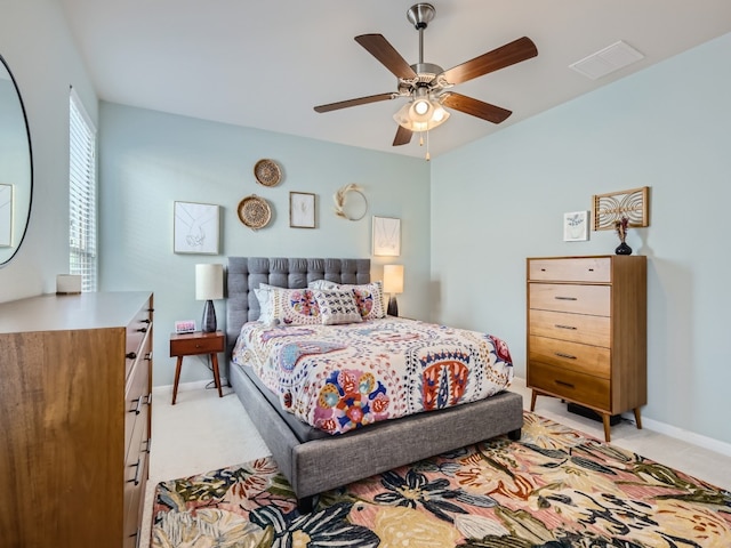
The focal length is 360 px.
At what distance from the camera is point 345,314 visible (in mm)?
3463

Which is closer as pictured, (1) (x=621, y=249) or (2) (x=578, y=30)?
(2) (x=578, y=30)

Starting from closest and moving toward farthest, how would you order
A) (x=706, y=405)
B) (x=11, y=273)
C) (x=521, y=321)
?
(x=11, y=273) < (x=706, y=405) < (x=521, y=321)

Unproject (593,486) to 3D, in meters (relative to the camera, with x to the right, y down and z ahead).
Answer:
(1.29, 1.21, 2.05)

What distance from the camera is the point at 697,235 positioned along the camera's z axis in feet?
8.45

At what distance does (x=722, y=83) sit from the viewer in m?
2.46

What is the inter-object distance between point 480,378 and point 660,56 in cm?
269

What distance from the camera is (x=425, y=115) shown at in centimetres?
232

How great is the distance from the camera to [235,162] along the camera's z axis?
3.91 meters

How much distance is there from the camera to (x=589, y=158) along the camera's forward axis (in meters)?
3.22

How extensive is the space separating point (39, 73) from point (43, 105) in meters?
0.15

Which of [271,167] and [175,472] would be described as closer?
[175,472]

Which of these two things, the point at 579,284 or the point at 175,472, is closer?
the point at 175,472

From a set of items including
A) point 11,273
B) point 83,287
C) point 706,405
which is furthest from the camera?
point 83,287

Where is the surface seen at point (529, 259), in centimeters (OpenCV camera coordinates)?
(146, -13, 322)

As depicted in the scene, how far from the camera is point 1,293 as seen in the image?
143 centimetres

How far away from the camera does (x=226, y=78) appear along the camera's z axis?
295 centimetres

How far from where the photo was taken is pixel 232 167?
12.8ft

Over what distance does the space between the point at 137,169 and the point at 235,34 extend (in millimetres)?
1838

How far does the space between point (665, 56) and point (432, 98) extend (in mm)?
1842

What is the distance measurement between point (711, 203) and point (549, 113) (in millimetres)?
1604

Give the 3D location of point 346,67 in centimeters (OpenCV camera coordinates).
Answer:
(-14, -158, 277)

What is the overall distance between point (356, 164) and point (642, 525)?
4.12m
